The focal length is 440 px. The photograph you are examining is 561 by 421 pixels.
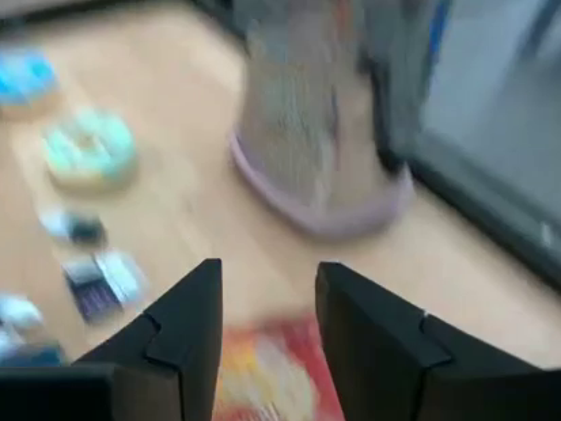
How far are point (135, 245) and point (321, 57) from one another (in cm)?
19.1

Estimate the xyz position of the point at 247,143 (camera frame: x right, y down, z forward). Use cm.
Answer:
(-2.9, -5.7, 36.8)

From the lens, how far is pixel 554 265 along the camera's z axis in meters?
0.341

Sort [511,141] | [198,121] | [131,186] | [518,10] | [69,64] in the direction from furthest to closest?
1. [518,10]
2. [511,141]
3. [69,64]
4. [198,121]
5. [131,186]

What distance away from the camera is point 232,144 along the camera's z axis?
387 millimetres

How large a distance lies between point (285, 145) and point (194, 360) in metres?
0.271

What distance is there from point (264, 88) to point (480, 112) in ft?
6.217

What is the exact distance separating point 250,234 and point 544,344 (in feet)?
0.692

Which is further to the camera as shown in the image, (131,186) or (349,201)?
(131,186)

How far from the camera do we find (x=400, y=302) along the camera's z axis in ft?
0.273

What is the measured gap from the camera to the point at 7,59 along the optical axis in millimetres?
440

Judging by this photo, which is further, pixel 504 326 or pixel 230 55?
pixel 230 55

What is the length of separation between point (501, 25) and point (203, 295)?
2986 mm

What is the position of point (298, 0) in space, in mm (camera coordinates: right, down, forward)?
(10, -128, 267)

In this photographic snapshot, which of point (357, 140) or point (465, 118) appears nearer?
point (357, 140)

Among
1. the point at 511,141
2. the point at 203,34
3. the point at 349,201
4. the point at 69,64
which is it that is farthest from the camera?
the point at 511,141

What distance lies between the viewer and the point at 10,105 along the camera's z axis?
0.421 m

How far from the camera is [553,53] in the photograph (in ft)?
7.790

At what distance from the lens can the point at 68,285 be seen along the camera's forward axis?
0.297 meters

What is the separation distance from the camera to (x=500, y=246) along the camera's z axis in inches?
14.41

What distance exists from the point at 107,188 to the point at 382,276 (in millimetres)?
236

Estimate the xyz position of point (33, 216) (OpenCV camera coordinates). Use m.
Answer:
(-0.203, 0.005, 0.337)

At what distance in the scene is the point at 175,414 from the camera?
55 mm
